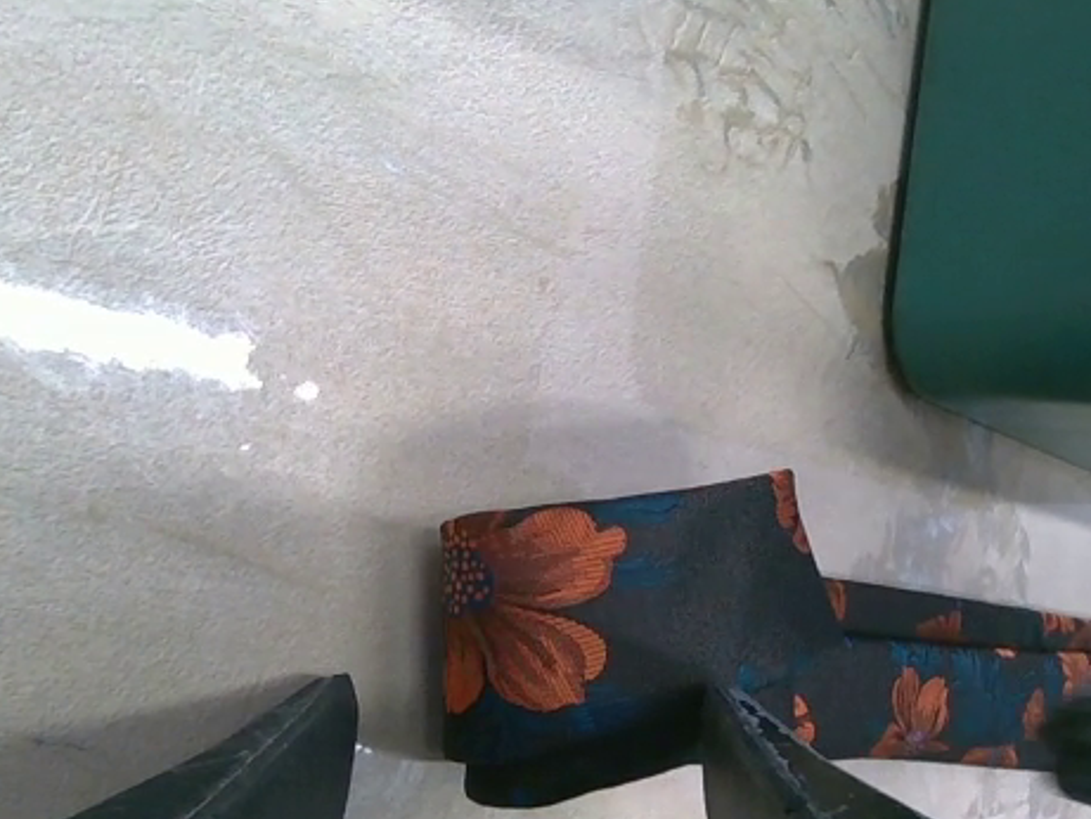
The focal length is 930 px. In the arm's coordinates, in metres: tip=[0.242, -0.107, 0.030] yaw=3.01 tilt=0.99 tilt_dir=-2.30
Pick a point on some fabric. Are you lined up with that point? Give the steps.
Fabric: at (595, 614)
Going straight down, the gripper lands at: (525, 702)
Gap right in the image ≈ 0.005 m
Gap up in the image ≈ 0.016 m
Image right, in the arm's axes = (cos(yaw), sin(yaw)) = (cos(3.01), sin(3.01)) = (-0.991, 0.131)
Image up, in the arm's axes = (-sin(yaw), cos(yaw)) = (-0.131, -0.991)
Move = gap right × image right + gap up × image up = 0.005 × (-0.991, 0.131) + 0.016 × (-0.131, -0.991) = (-0.007, -0.015) m
Goal = tip + move = (0.242, -0.107) + (-0.007, -0.015) = (0.235, -0.122) m
Length of the move = √((-0.007)² + (-0.015)²) = 0.017 m
Lined up (within 0.02 m)? 0.017 < 0.02, so yes
